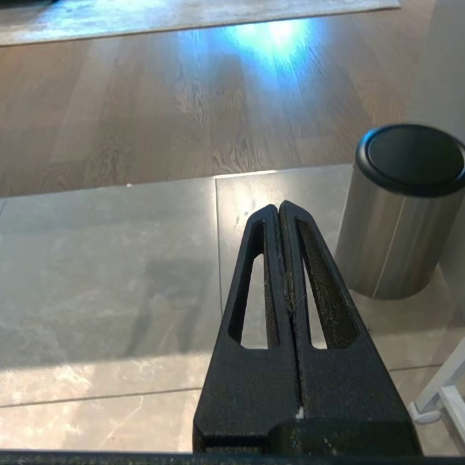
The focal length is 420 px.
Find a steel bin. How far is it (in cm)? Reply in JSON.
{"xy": [402, 213], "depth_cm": 70.3}
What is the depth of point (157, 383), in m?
0.781
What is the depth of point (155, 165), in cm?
118.3
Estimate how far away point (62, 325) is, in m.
0.874
